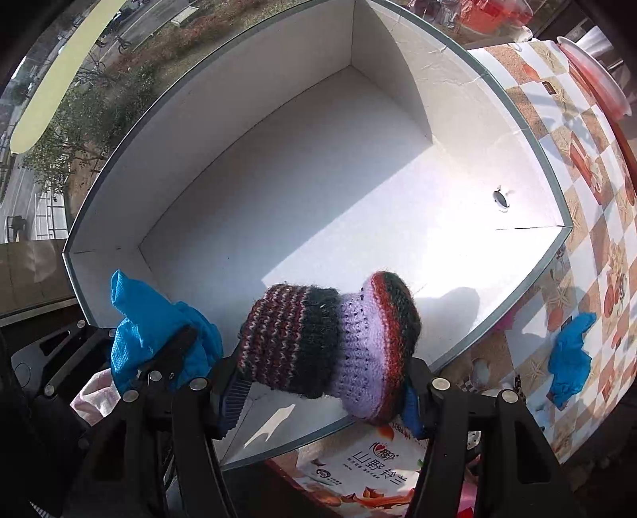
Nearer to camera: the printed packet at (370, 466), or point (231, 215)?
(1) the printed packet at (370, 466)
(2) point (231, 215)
1
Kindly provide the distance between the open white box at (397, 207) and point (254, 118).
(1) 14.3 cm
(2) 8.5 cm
1
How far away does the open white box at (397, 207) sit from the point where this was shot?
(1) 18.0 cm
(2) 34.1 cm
1
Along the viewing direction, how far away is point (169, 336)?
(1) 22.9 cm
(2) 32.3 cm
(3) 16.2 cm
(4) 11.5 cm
4
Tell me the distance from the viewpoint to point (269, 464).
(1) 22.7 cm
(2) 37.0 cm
1
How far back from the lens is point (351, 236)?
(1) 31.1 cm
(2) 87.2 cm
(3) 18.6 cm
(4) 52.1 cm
3
